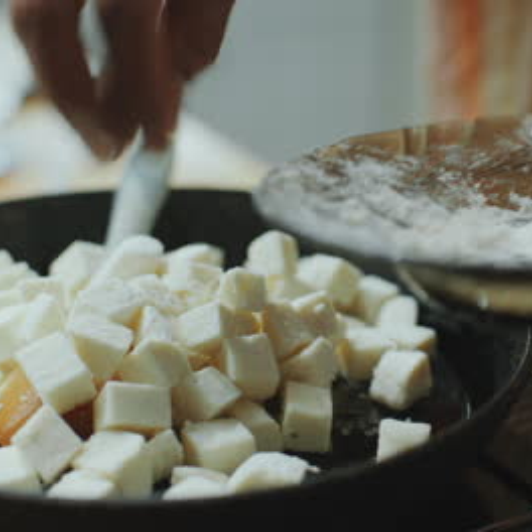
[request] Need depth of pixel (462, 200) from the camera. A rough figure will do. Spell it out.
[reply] Four hundred thirty-one millimetres.
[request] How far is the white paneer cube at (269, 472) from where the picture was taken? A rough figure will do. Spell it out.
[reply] Four hundred forty-six millimetres.
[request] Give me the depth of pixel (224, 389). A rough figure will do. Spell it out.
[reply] Four hundred eighty-three millimetres.
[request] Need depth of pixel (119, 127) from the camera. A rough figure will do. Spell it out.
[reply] Five hundred fifty-one millimetres.
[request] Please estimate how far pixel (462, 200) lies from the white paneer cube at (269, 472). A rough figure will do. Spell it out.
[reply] Ninety-nine millimetres.
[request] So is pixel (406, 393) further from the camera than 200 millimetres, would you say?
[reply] Yep.
